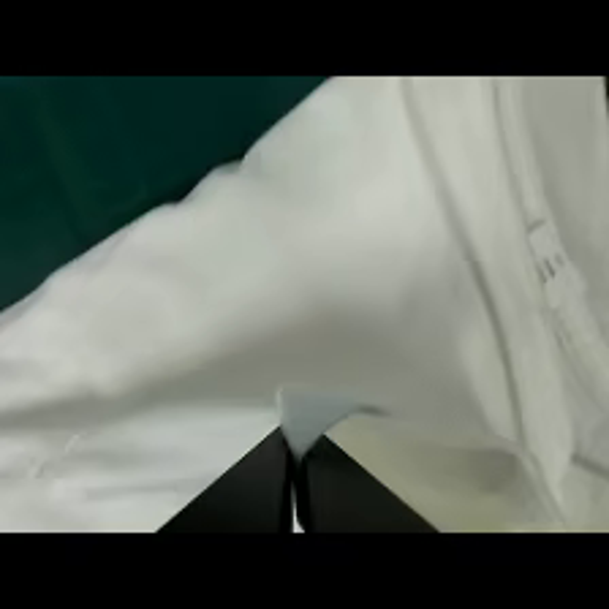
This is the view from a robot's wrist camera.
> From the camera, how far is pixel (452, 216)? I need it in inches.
That's 9.4 inches.
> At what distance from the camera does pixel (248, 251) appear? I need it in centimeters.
28.3 centimeters, roughly.
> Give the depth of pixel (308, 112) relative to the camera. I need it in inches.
The camera is 9.7 inches from pixel (308, 112).
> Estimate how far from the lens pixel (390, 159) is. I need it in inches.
9.5 inches.
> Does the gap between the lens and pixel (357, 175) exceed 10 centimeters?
Yep.
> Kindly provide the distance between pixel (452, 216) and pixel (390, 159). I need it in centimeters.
It comes to 3.3 centimeters.
